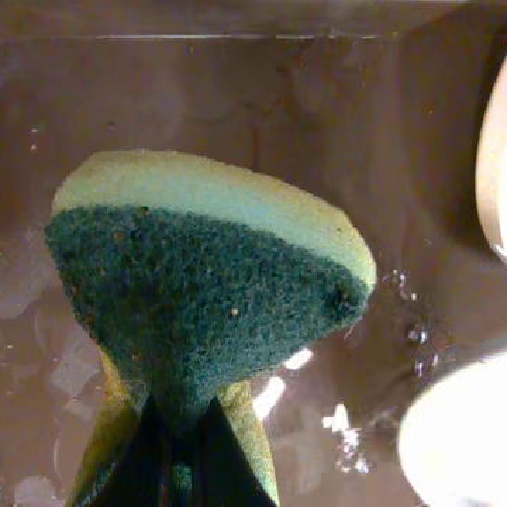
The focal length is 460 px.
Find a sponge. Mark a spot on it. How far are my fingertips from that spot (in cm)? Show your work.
Where the fingertips would meet: pixel (183, 416), depth ≈ 9.5 cm
Sponge: pixel (218, 269), depth ≈ 7.5 cm
Ahead = object depth − fingertip depth = 7.5 − 9.5 = -2.0 cm
Right of the fingertips ≈ 0.6 cm
Down from the fingertips ≈ -3.1 cm
Distance = √(ahead² + right² + down²) = √((-2.0)² + 0.6² + (-3.1)²) = 3.7 cm
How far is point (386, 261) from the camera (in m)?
0.217
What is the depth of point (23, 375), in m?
0.170
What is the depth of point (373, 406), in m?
0.244
